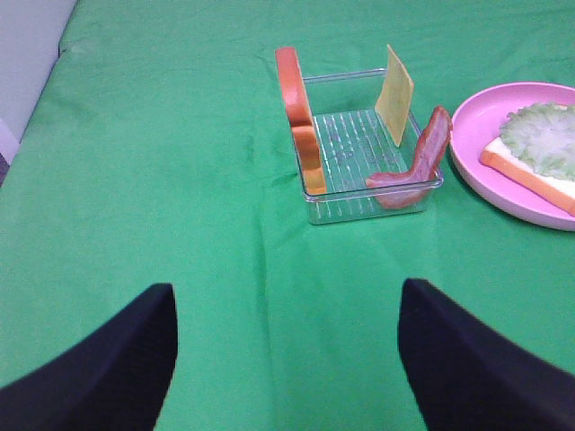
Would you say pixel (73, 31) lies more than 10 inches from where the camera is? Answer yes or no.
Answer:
Yes.
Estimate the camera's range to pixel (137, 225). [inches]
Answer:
I'd say 17.9 inches.
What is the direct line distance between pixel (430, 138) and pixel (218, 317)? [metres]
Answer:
Estimated: 0.258 metres.
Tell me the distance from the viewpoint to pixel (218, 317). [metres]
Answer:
It's roughly 0.385 metres from the lens.
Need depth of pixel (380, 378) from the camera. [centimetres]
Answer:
Maybe 34.6 centimetres.
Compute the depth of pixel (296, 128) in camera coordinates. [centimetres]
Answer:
Maybe 39.4 centimetres.
